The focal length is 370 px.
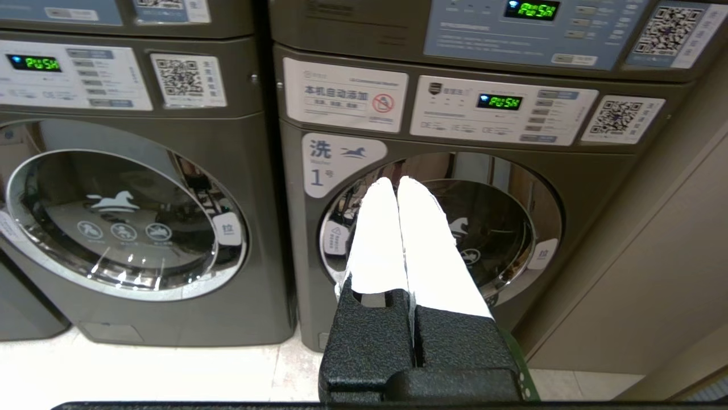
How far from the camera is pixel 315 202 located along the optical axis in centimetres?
72.5

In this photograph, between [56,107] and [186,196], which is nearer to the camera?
[56,107]

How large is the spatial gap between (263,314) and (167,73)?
0.713 meters

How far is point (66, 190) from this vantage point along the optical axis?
72.4 centimetres

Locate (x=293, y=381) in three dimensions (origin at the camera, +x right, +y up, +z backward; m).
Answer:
(-0.222, -0.538, -1.133)

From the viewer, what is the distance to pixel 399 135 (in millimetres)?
606

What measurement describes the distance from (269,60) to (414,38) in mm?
247

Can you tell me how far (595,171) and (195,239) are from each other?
824 millimetres

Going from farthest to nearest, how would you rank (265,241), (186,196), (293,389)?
(293,389) > (265,241) > (186,196)

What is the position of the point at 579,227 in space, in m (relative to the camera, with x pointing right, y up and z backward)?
(0.450, -0.044, -0.775)

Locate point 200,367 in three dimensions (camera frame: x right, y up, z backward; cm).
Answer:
(-51.1, -49.8, -114.0)

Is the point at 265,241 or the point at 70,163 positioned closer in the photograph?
the point at 70,163

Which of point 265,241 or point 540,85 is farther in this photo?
point 265,241

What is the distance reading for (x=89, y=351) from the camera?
114.8 centimetres

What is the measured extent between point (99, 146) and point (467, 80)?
2.078ft

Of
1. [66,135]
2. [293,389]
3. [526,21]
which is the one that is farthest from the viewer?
[293,389]

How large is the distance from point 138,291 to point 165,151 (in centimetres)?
46.1

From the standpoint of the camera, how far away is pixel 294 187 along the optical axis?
721 mm

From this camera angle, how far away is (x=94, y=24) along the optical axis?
0.503m

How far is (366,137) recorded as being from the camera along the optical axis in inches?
24.15

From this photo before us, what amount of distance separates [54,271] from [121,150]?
44.9 centimetres

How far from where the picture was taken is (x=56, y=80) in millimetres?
554

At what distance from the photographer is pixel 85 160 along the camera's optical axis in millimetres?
675
